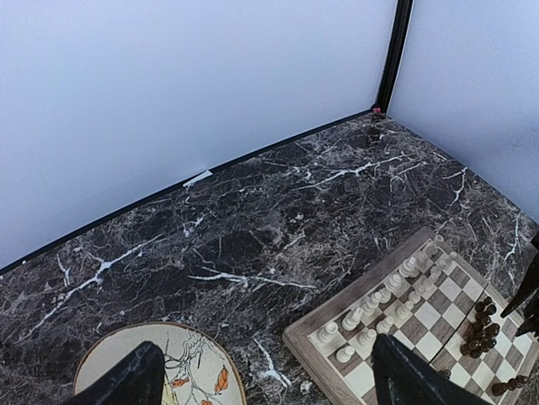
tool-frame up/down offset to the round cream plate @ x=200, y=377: 197 mm down
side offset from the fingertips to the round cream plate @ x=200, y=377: 70 mm left
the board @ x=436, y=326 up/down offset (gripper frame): 173 mm down
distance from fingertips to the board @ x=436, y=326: 313 mm
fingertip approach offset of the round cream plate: 110 mm
